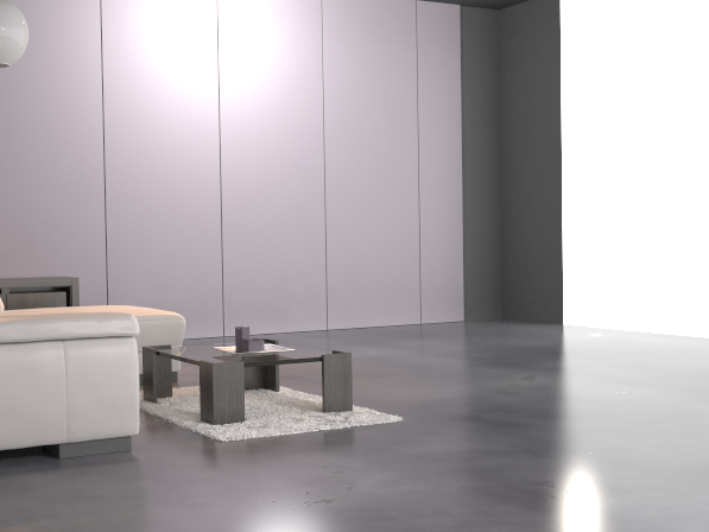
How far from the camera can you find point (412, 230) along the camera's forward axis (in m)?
9.77

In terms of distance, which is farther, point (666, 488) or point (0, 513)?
point (666, 488)

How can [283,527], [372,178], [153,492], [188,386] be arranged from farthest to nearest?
1. [372,178]
2. [188,386]
3. [153,492]
4. [283,527]

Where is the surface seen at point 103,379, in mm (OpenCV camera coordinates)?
(-953, 431, 3962)

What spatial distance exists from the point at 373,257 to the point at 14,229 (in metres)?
3.22

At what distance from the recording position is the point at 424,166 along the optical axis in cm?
983

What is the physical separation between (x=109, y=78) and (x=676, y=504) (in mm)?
6251

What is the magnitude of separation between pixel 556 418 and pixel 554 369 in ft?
5.65

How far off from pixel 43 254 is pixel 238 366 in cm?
396

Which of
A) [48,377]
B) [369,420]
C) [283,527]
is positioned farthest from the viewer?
[369,420]

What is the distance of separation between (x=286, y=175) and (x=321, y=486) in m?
5.86

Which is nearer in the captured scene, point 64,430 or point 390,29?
point 64,430

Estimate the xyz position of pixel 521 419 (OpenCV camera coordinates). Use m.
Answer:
(0.74, 0.68, 4.67)

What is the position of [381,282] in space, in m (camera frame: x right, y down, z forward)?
(0.25, 0.15, 9.60)

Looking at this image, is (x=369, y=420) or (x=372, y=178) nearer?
(x=369, y=420)

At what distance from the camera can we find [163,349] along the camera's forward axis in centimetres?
522

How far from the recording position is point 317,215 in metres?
9.26

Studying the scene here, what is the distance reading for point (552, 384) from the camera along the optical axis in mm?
5775

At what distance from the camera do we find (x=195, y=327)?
28.5ft

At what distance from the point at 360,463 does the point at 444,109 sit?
6571mm

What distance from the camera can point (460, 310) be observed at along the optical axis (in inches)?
396

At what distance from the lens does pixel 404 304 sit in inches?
383

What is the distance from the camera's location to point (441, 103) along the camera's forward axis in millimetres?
9914
